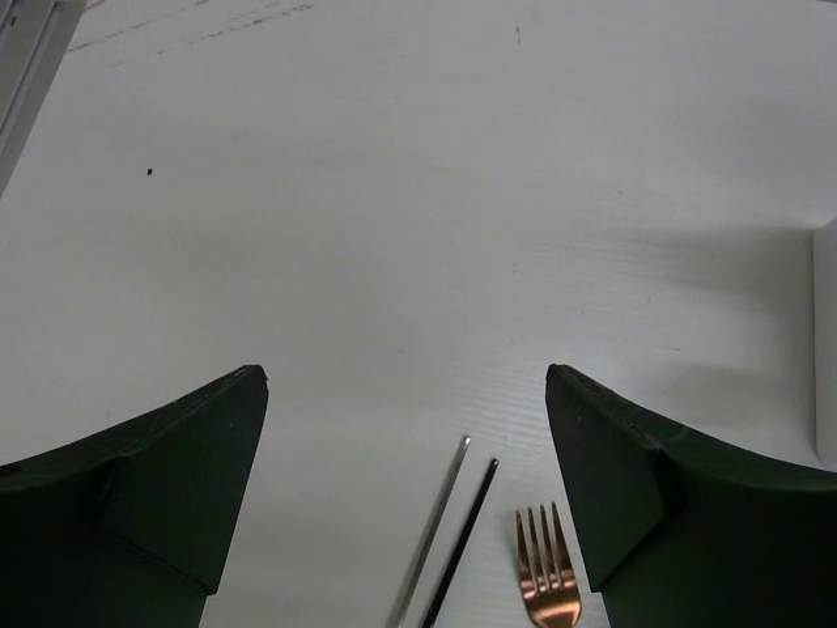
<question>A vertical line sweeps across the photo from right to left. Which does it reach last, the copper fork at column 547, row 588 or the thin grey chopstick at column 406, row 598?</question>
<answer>the thin grey chopstick</answer>
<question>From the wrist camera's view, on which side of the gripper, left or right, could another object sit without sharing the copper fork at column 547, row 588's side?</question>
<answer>left</answer>
